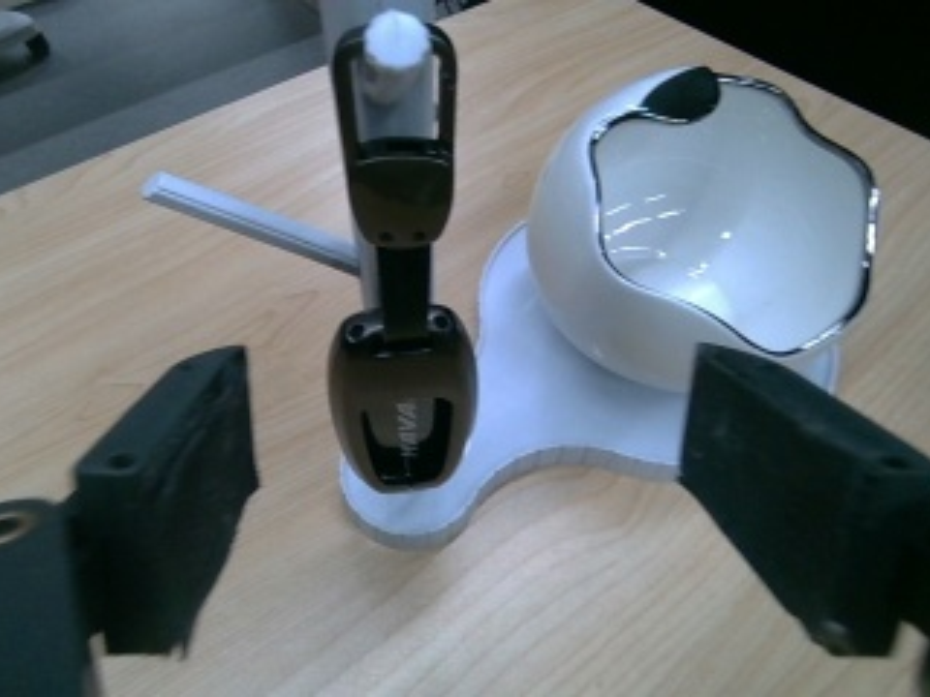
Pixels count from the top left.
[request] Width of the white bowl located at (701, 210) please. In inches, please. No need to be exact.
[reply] 5
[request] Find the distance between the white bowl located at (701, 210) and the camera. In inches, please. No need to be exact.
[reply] 12
